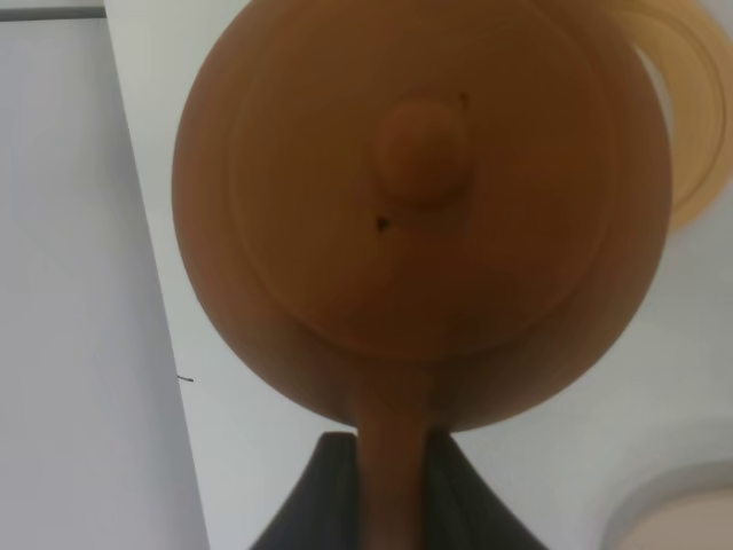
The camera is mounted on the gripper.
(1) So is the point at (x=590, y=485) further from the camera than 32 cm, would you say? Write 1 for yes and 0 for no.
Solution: 0
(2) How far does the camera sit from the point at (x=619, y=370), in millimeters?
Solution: about 227 mm
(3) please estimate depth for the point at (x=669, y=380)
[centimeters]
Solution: about 22.1 cm
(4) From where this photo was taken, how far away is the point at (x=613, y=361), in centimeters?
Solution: about 22.7 cm
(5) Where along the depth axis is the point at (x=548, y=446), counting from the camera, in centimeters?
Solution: about 24.6 cm
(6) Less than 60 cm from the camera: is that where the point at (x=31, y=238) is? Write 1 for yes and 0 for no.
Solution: 1
